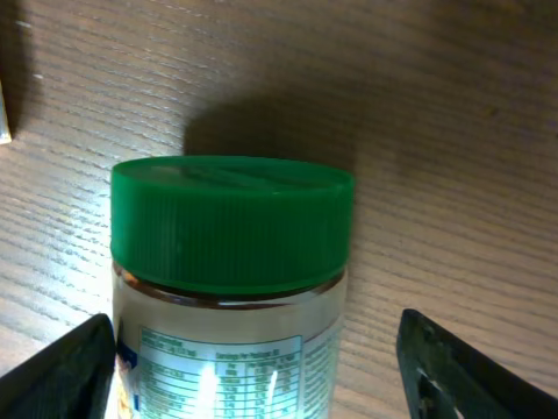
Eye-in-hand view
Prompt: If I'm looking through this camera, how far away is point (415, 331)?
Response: 8.9 cm

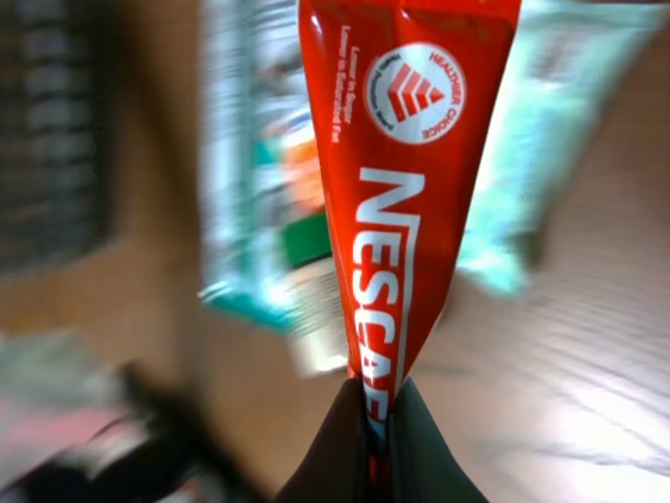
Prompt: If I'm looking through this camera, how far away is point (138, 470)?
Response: 48.0 cm

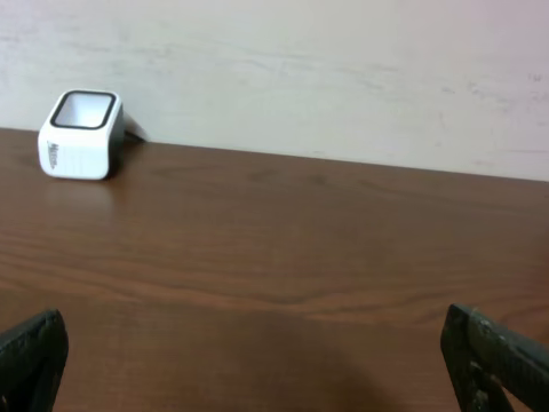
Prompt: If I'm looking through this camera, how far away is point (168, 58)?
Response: 53.1 cm

